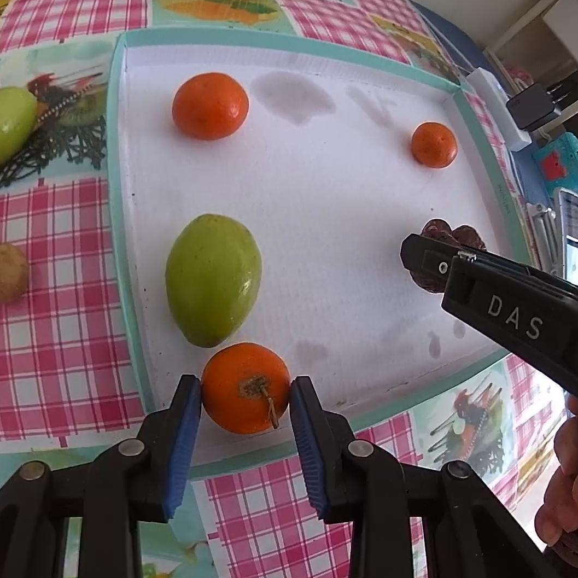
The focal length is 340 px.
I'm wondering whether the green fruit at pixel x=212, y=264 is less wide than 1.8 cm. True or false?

false

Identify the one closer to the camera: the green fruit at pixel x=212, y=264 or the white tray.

the green fruit

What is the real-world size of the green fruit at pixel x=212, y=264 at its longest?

5.2 cm

